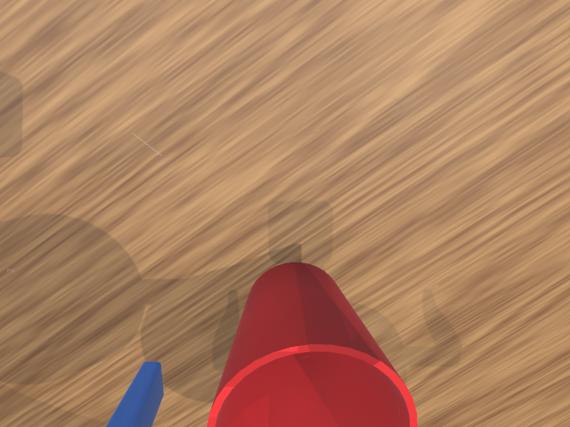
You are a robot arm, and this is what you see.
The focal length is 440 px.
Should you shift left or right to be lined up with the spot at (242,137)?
It's left for the spot at (242,137).
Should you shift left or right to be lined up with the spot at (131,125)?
It's left for the spot at (131,125).
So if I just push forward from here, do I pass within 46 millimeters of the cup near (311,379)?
no
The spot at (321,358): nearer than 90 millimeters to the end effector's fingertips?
no
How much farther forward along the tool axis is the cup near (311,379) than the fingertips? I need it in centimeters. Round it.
Looks like 11 centimeters.
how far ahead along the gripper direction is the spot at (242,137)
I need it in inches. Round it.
About 6 inches.
